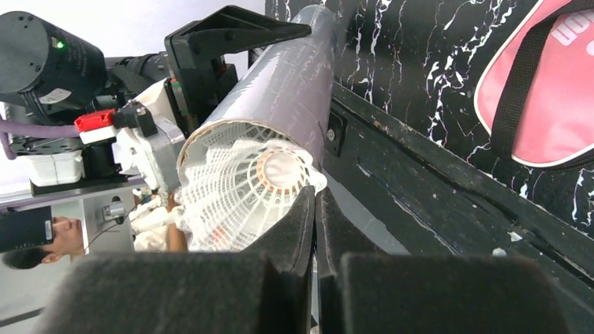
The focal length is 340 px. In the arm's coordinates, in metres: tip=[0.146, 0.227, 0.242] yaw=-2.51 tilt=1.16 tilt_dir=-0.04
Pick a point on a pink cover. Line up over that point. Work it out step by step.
Pink cover: pixel (590, 101)
Spot straight below the gripper: (565, 140)
Offset right in the picture ≈ 0.009 m
Offset up in the picture ≈ 0.029 m
Picture right, in the arm's axes = (cos(yaw), sin(yaw)) = (cos(-2.51), sin(-2.51)) = (-0.807, -0.590)
Picture up, in the arm's axes = (-sin(yaw), cos(yaw)) = (0.590, -0.807)
Move = offset right * picture right + offset up * picture up = 0.009 * (-0.807, -0.590) + 0.029 * (0.590, -0.807) = (0.010, -0.029) m
Target = tip + move = (0.146, 0.227) + (0.010, -0.029) = (0.156, 0.198) m
Length of the move = sqrt(0.010^2 + (-0.029)^2) = 0.031 m
Lined up to begin with (within 0.02 m)? 0.031 >= 0.02, so no
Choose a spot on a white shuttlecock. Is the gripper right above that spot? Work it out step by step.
White shuttlecock: pixel (241, 188)
Spot straight below the gripper: (565, 140)
Offset right in the picture ≈ -0.032 m
Offset up in the picture ≈ -0.004 m
Picture right, in the arm's axes = (cos(yaw), sin(yaw)) = (cos(-2.51), sin(-2.51)) = (-0.807, -0.590)
Picture up, in the arm's axes = (-sin(yaw), cos(yaw)) = (0.590, -0.807)
Move = offset right * picture right + offset up * picture up = -0.032 * (-0.807, -0.590) + (-0.004) * (0.590, -0.807) = (0.023, 0.022) m
Target = tip + move = (0.146, 0.227) + (0.023, 0.022) = (0.169, 0.249) m
Length of the move = sqrt(0.023^2 + 0.022^2) = 0.032 m
Lined up (within 0.02 m)? 0.032 >= 0.02, so no
